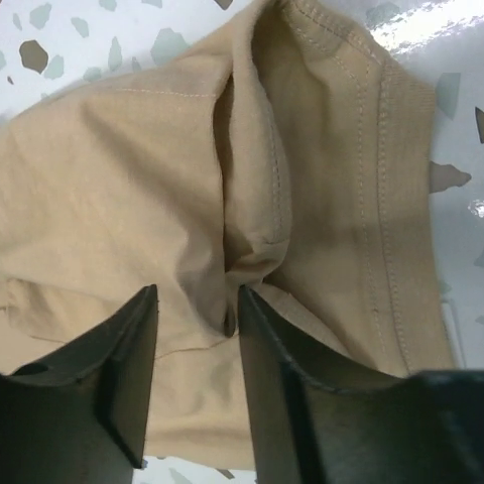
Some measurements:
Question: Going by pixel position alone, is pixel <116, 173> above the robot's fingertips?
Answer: Yep

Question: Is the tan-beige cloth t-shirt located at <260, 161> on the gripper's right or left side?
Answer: Right!

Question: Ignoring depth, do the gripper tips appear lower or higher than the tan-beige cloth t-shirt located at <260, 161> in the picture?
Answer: Lower

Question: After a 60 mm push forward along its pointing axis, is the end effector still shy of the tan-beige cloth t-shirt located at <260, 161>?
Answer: nope

